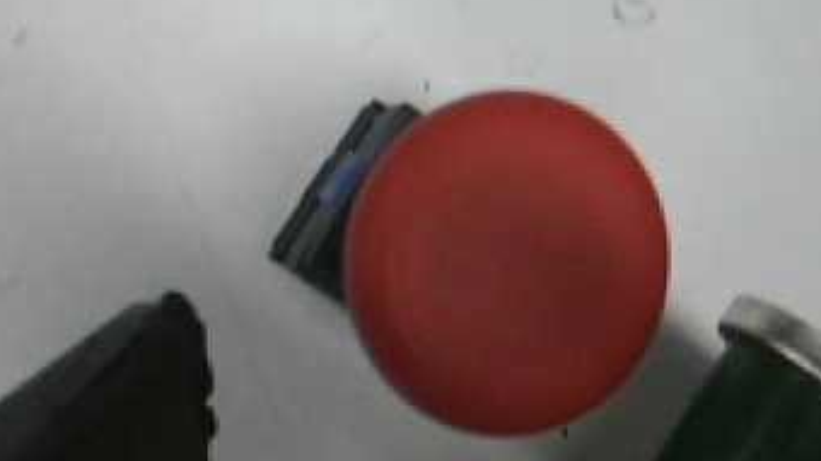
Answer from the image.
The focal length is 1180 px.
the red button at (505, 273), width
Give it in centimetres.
3.8 cm.
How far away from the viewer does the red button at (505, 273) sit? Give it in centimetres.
13.4 cm.
